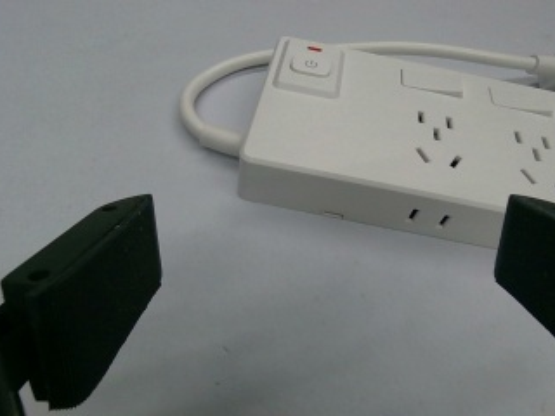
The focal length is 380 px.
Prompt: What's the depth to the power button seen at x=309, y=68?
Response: 170 mm.

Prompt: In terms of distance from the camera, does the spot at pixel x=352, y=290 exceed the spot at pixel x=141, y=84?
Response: No.

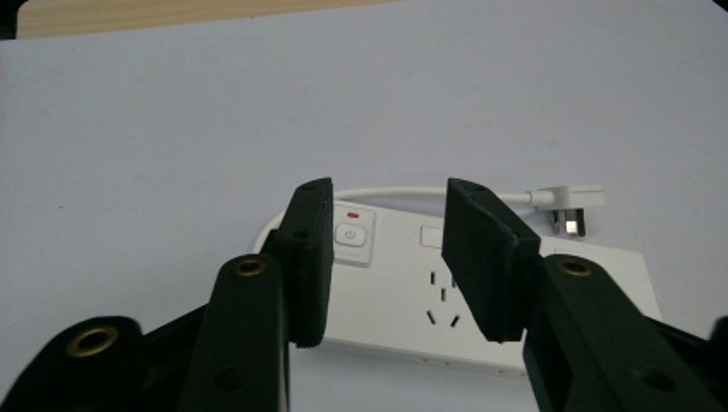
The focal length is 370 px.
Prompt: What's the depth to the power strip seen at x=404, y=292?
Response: 212 mm.

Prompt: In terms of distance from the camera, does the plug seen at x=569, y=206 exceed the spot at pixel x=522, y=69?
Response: No.

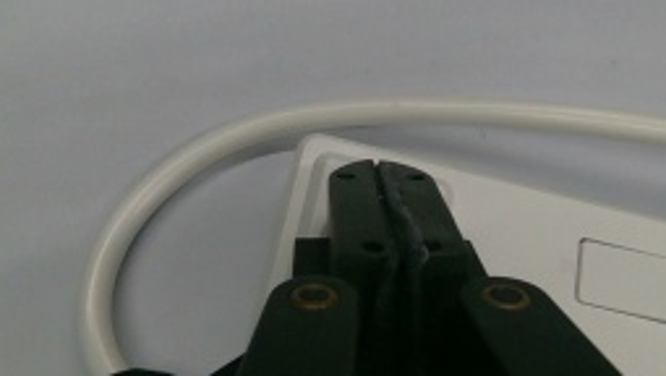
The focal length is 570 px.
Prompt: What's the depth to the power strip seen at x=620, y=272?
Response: 117 mm.

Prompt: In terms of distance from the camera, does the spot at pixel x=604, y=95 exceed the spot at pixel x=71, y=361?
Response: Yes.

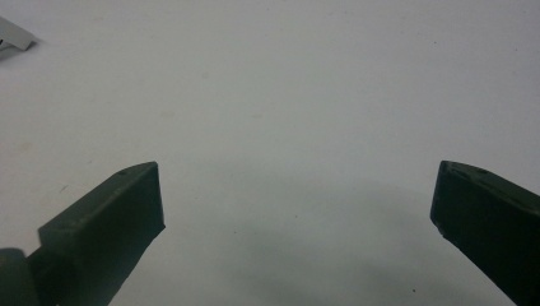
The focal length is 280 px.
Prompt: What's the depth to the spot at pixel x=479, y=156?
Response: 146 mm.

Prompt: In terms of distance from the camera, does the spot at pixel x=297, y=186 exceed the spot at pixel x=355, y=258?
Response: Yes.

